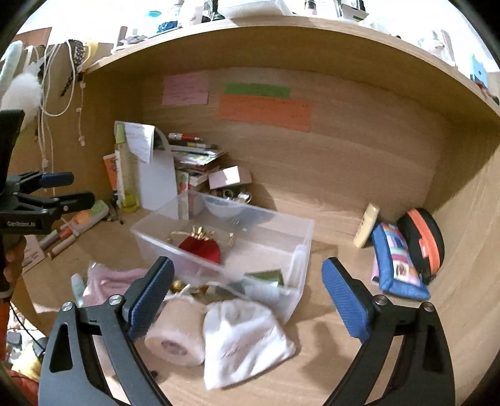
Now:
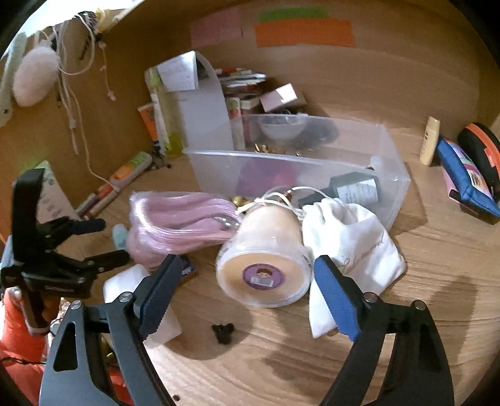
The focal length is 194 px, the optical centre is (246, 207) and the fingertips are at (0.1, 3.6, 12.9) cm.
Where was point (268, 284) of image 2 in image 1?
[177, 353]
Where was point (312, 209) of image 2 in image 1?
[213, 308]
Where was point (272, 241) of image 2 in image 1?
[178, 331]
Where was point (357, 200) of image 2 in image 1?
[261, 298]
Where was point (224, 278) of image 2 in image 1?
[149, 344]
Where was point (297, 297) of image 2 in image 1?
[197, 363]
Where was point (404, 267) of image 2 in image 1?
[294, 351]
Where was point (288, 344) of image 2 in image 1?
[191, 390]
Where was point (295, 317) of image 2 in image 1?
[198, 374]
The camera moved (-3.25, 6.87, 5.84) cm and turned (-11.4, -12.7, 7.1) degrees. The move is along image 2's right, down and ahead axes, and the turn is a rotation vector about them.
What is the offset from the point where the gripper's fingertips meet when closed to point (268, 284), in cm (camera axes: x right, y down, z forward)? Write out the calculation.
Match in image 1: (177, 353)
Lens distortion: too large to triangulate
Estimated depth: about 12.5 cm
Right of the camera: about 1.5 cm
Down from the camera: about 5.3 cm
Offset = (right, down, depth) - fingertips = (1.5, 5.3, 12.5) - (0.1, 3.6, 12.9) = (1.4, 1.7, -0.4) cm
Would the fingertips close on that exact spot? maybe
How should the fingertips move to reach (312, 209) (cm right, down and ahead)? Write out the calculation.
Match in image 1: (213, 308)
Lens distortion: too large to triangulate
Estimated depth: about 14.5 cm
Right of the camera: about 5.1 cm
Down from the camera: about 0.2 cm
Offset = (right, down, depth) - fingertips = (5.1, 0.2, 14.5) - (0.1, 3.6, 12.9) = (5.0, -3.4, 1.6) cm
Would the fingertips close on that exact spot? no
